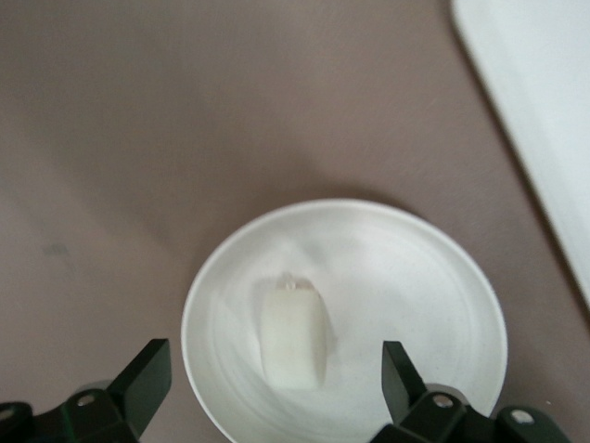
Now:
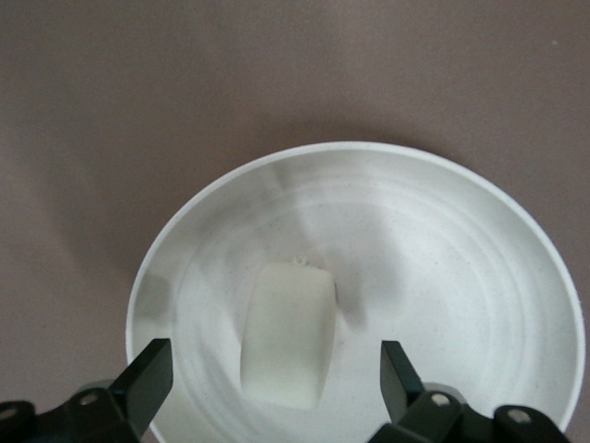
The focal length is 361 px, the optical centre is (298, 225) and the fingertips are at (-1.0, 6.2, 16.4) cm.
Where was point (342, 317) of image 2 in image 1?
[332, 319]
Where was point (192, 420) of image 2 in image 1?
[231, 402]
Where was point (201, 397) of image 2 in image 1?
[237, 385]
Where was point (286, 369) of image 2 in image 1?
[291, 362]
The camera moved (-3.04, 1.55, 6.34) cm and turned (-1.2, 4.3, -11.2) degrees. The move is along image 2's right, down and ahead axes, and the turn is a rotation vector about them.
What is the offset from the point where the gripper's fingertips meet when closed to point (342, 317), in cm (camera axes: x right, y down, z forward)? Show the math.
Same point in image 1: (332, 319)
Lens distortion: small
Without the rotation = (332, 319) rotated by (1.2, -4.3, 11.2) degrees = (287, 313)
Shift in x = 287 - 342 = -55 px
Pixels from centre = 287 - 298 = -11 px
Depth = (focal length × move right - pixels from centre × move ahead) / shift = (361 × (-3.04) - (-11) × 6.34) / (-55) = (-1097.44 - (-69.74)) / (-55) = -1027.7 / (-55) = 18.7 cm
Right of the camera = (x - centre x) × depth / focal length = (342 - 298) × 18.7 / 361 = 2.3 cm
Down from the camera = (y - centre y) × depth / focal length = (317 - 225) × 18.7 / 361 = 4.8 cm
Offset = (right, down, depth) - fingertips = (2.3, 4.8, 18.7) - (-1.0, 6.2, 16.4) = (3.3, -1.4, 2.3) cm
Would closing now pinch that exact spot? no
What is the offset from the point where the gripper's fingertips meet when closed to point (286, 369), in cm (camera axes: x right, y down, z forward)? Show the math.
Same point in image 1: (291, 362)
Lens distortion: small
Without the rotation = (291, 362) rotated by (1.2, -4.3, 11.2) degrees = (238, 348)
Shift in x = 238 - 286 = -48 px
Pixels from centre = 238 - 298 = -60 px
Depth = (focal length × move right - pixels from centre × move ahead) / shift = (361 × (-3.04) - (-60) × 6.34) / (-48) = (-1097.44 - (-380.4)) / (-48) = -717.04 / (-48) = 14.9 cm
Right of the camera = (x - centre x) × depth / focal length = (286 - 298) × 14.9 / 361 = -0.5 cm
Down from the camera = (y - centre y) × depth / focal length = (369 - 225) × 14.9 / 361 = 5.9 cm
Offset = (right, down, depth) - fingertips = (-0.5, 5.9, 14.9) - (-1.0, 6.2, 16.4) = (0.5, -0.3, -1.5) cm
Would closing now pinch that exact spot? yes
